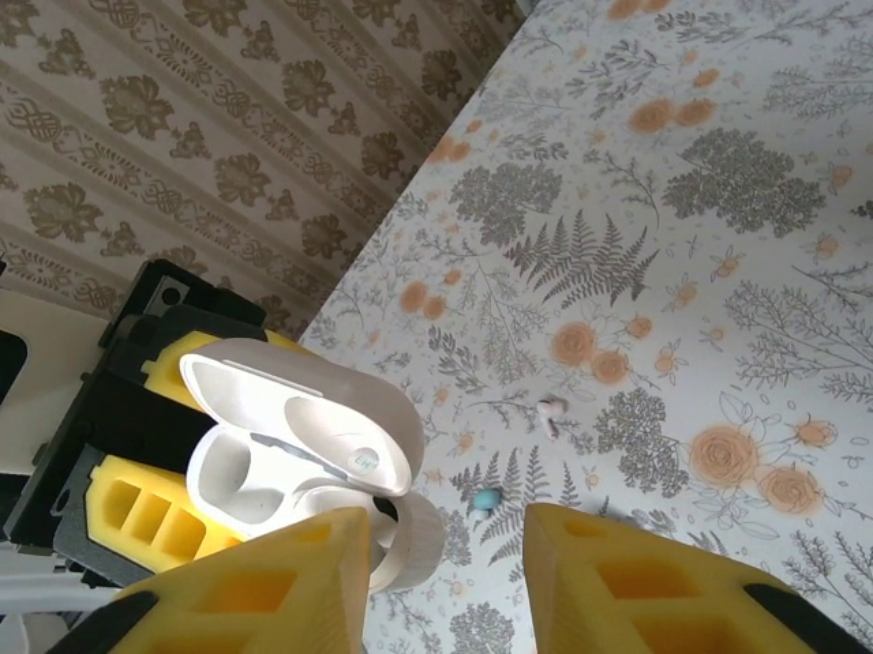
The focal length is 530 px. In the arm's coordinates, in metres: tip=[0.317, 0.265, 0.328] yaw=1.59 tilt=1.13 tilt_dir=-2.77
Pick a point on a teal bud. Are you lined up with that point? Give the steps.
Teal bud: at (484, 503)
Going straight down, the gripper lands at: (761, 620)
Gap right in the image ≈ -0.176 m
Gap up in the image ≈ 0.095 m
Image right, in the arm's axes = (cos(yaw), sin(yaw)) = (cos(1.59), sin(1.59)) = (-0.019, 1.000)
Image up, in the arm's axes = (-sin(yaw), cos(yaw)) = (-1.000, -0.019)
Move = gap right * image right + gap up * image up = -0.176 * (-0.019, 1.000) + 0.095 * (-1.000, -0.019) = (-0.092, -0.178) m
Target = tip + move = (0.317, 0.265) + (-0.092, -0.178) = (0.225, 0.087) m
Length of the move = sqrt((-0.092)^2 + (-0.178)^2) = 0.200 m
Lined up (within 0.02 m)? 0.200 >= 0.02, so no
